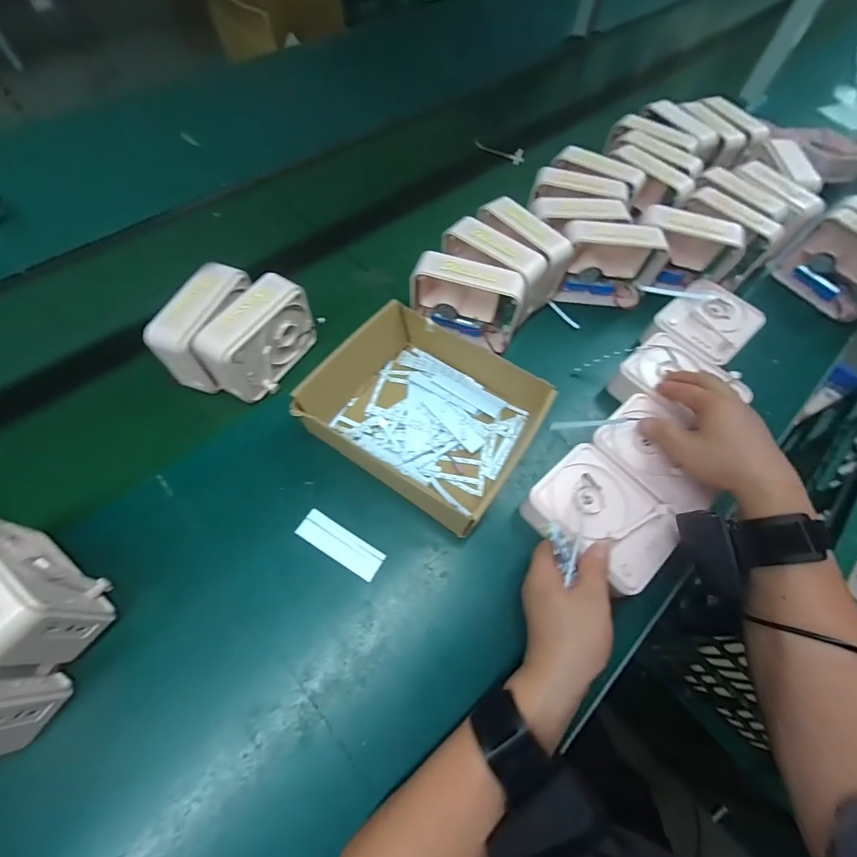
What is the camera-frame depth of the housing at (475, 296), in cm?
47.5
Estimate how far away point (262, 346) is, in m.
0.424
